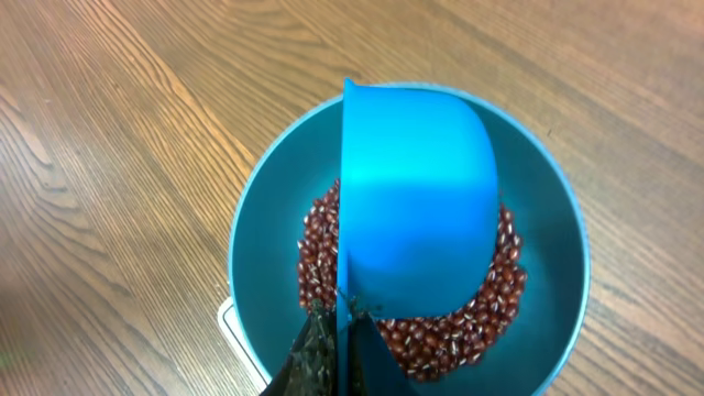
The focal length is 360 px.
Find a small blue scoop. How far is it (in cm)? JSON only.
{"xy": [419, 193], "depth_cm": 9.7}
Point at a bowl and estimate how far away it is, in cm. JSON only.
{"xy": [297, 171], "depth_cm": 21.9}
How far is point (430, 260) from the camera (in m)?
0.099
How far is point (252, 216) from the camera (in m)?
0.201
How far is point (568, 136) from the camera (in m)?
0.257
